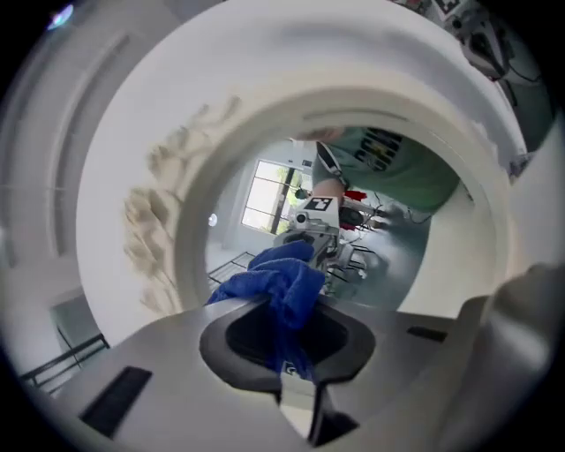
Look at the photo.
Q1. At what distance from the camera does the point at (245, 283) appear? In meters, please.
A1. 0.092 meters

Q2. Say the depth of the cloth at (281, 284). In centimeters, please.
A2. 8.9 centimeters

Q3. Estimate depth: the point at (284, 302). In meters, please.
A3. 0.079 meters

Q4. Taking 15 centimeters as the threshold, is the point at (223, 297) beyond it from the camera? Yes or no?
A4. no

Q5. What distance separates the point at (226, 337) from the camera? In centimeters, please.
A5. 4.8 centimeters

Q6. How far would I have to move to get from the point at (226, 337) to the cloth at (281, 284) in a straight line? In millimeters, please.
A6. 49 millimeters

